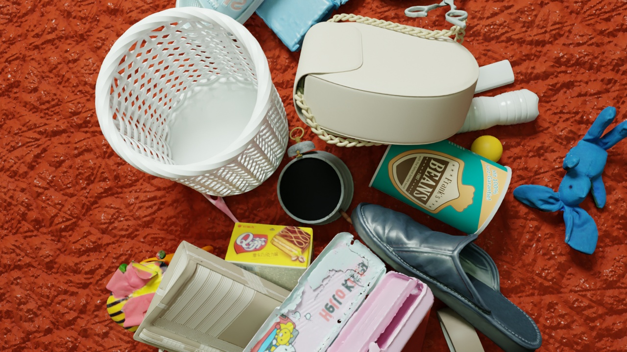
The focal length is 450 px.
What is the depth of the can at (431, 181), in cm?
57.3
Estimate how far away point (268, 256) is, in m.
0.558
